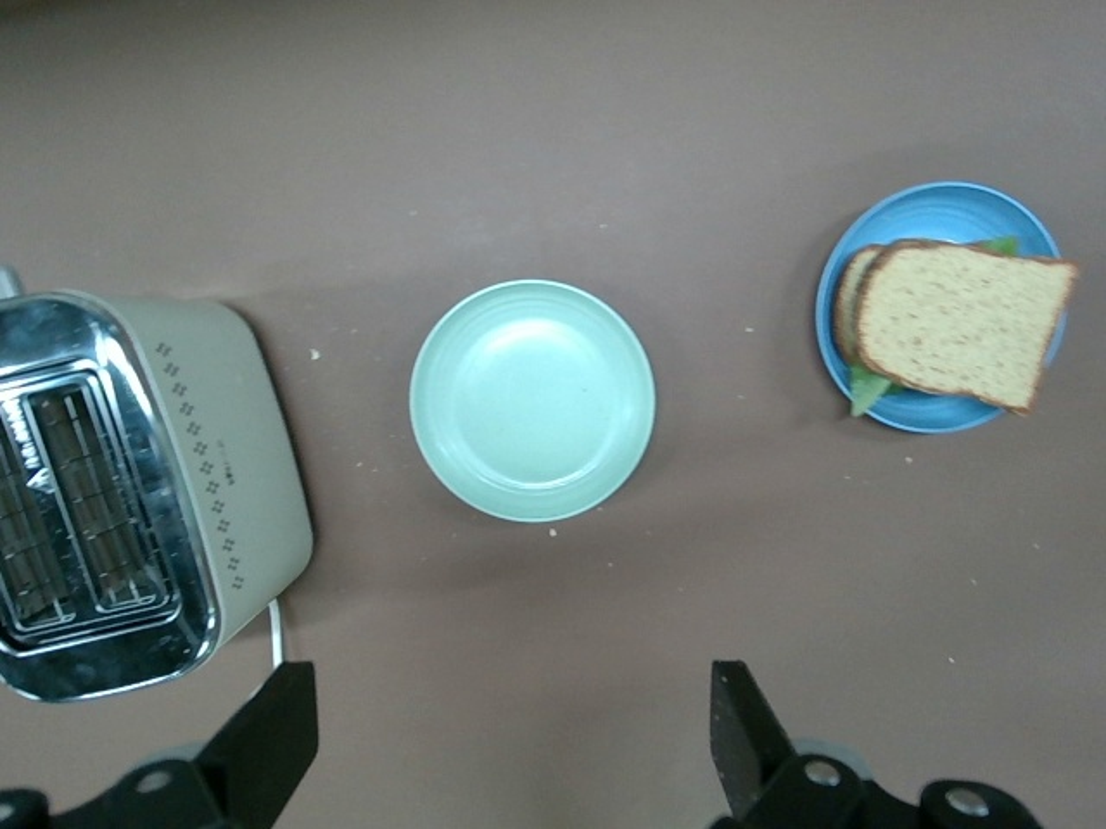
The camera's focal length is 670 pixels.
Prompt: With the gripper opened to 0.09 m, will the plate seen at column 531, row 379 fit between the fingers?
Response: no

Prompt: Would you mind estimating how wide the bread slice seen at column 954, row 318 is? Answer in a sentence.
Response: The physical width of the bread slice seen at column 954, row 318 comes out to 0.141 m.

Prompt: how far away is the toaster seen at column 156, row 525 from the camera in this shot
Answer in a sentence.
Response: The depth of the toaster seen at column 156, row 525 is 0.402 m.

